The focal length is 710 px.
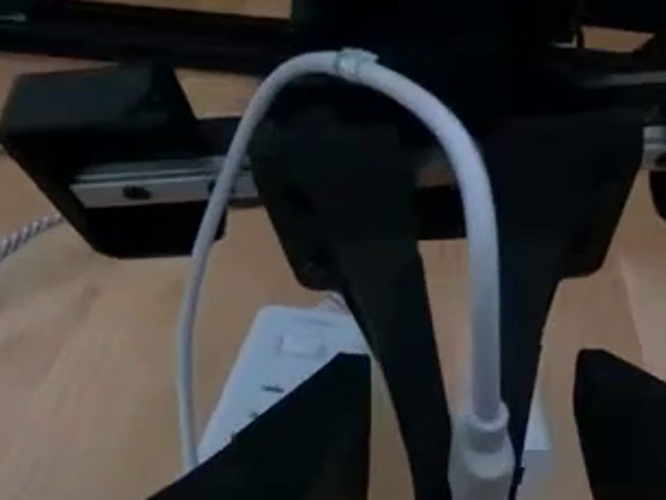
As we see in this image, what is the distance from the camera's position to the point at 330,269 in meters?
0.155

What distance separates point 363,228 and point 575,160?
0.146 ft

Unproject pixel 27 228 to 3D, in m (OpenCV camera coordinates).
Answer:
(-0.156, -0.011, 0.381)

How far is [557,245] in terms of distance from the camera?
135 mm

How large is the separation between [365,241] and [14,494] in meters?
0.202

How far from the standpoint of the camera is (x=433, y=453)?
0.130 m

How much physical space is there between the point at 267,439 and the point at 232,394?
0.608 ft

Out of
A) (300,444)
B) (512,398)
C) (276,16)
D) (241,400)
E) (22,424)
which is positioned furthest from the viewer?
(276,16)

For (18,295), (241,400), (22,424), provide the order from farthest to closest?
(18,295)
(22,424)
(241,400)

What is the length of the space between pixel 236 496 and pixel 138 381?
0.867 feet

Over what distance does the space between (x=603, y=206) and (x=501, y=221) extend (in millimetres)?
22

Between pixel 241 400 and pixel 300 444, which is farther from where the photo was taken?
pixel 241 400

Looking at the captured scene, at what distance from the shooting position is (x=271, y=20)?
2.026ft

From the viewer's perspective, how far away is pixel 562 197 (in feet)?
0.443

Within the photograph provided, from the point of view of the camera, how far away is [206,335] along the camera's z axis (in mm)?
335

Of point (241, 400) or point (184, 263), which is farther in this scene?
point (184, 263)

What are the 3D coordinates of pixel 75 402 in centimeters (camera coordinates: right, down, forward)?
(-10.6, 6.4, 30.5)

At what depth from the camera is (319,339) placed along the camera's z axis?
0.903 feet

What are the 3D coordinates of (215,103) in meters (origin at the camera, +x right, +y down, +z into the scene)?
(-0.083, -0.105, 0.521)

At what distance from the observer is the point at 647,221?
41.7 centimetres

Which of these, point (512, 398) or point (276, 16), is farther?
point (276, 16)

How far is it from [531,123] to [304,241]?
0.178 ft

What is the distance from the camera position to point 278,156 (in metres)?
0.147
